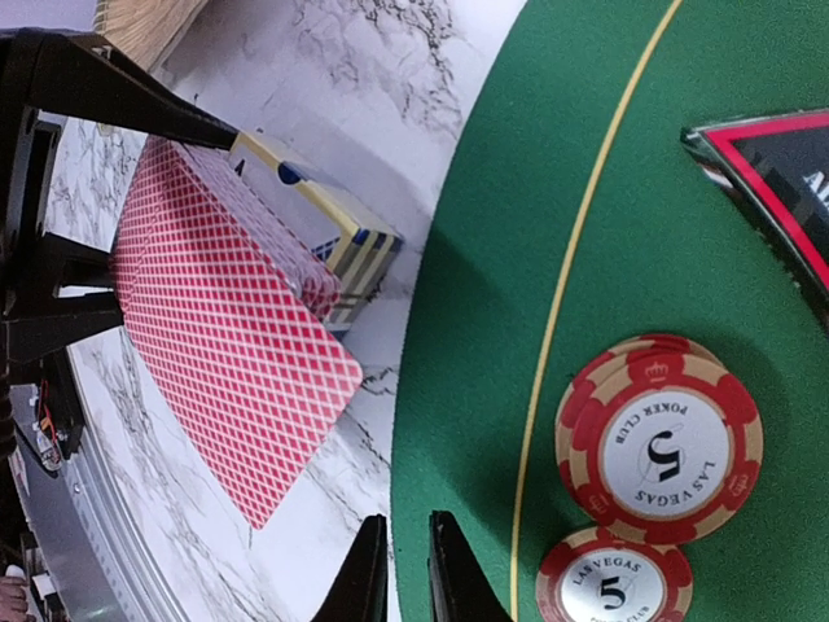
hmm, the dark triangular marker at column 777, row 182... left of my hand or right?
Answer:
right
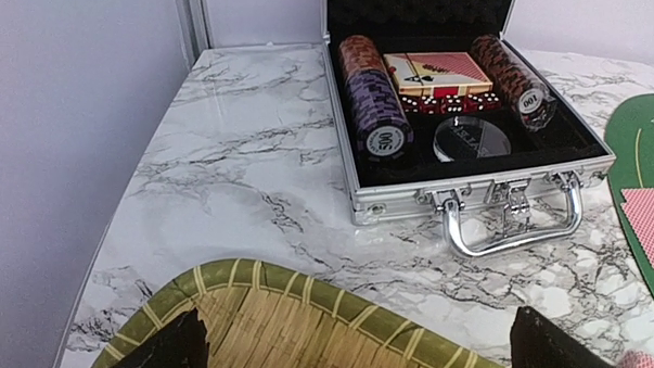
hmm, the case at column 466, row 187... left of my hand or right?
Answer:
right
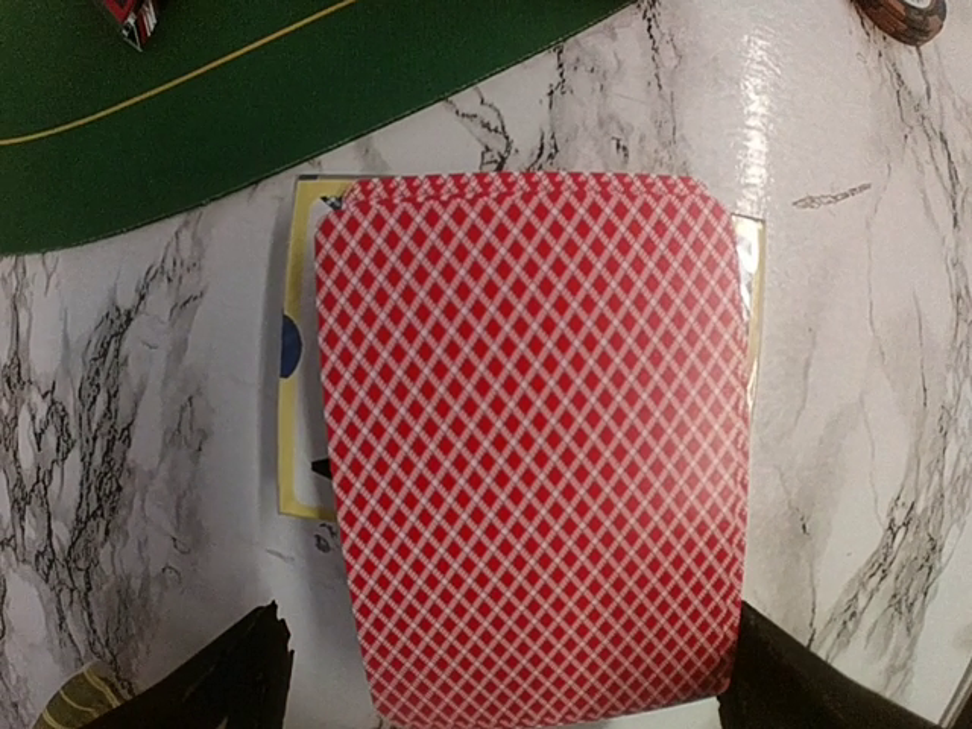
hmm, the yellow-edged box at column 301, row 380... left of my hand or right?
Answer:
left
